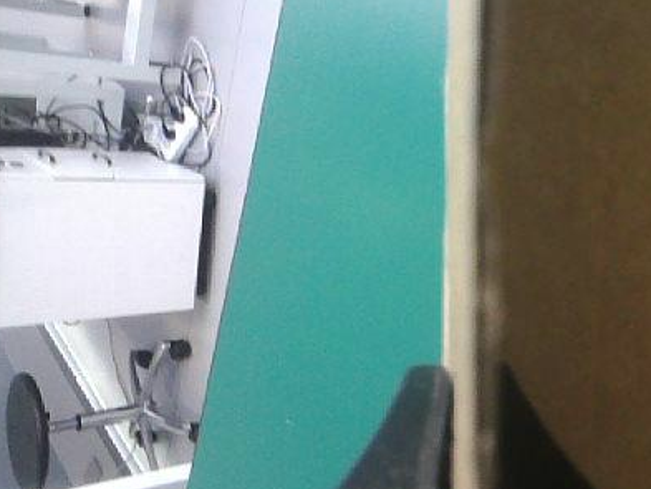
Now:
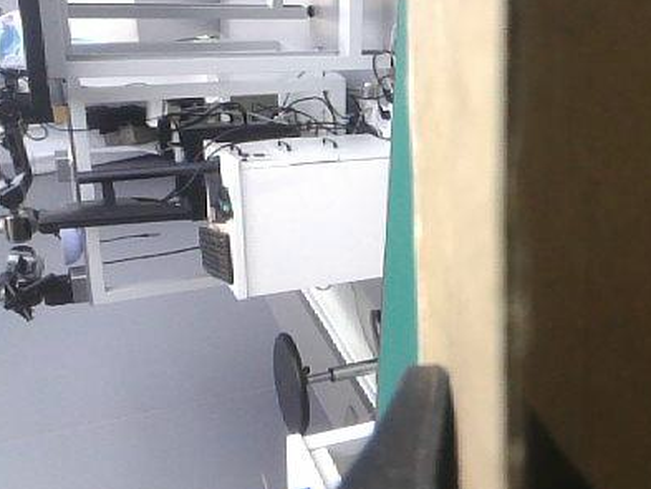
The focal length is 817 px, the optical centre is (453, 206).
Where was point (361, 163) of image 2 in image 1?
[142, 184]
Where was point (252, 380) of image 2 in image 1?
out of view
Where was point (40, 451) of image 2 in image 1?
out of view
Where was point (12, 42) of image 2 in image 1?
out of view
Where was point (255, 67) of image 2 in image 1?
[18, 65]
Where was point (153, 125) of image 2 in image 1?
out of view
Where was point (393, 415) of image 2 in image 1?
on the gripper
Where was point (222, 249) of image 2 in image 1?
out of view
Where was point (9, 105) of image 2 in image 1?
out of view
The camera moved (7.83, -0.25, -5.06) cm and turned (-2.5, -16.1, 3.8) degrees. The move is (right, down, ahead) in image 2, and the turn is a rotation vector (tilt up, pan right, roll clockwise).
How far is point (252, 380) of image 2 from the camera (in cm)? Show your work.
Same point in image 1: out of view, so can't triangulate
Estimated depth: about 398.5 cm
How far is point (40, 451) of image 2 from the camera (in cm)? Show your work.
Same point in image 1: out of view, so can't triangulate
Estimated depth: about 346.5 cm
